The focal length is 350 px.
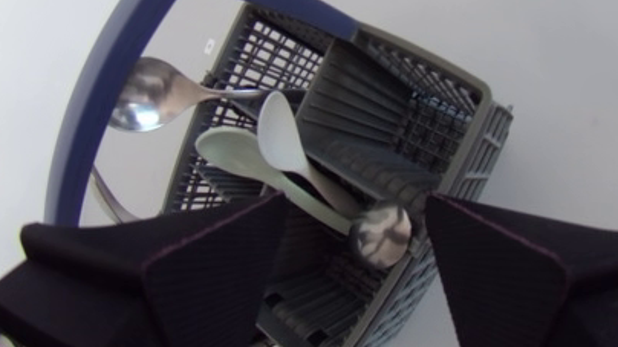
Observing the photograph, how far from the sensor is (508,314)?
2.31 inches

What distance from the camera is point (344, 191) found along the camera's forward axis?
0.583 ft

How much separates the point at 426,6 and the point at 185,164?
0.212 m

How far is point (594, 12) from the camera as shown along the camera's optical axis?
0.524 feet

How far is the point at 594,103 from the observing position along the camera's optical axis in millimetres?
166

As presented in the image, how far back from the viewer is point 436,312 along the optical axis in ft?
0.753

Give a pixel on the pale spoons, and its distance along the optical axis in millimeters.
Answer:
(266, 145), 140 millimeters

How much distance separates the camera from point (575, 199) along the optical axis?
0.176m

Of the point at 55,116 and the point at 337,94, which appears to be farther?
the point at 55,116

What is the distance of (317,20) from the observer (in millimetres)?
121

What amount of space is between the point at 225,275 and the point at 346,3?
0.893ft

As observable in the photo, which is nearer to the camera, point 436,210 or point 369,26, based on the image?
point 436,210

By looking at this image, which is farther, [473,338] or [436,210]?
[436,210]

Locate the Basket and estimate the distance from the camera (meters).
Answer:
(406, 112), 0.227 meters

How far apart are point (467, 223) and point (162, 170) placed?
42.6 centimetres

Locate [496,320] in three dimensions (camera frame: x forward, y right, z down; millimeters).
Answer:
(64, 39, 34)

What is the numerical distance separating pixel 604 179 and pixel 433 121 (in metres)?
0.127

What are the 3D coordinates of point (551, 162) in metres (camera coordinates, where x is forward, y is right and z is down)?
(0.186, 0.155, -0.001)

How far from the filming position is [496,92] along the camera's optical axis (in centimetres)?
20.7
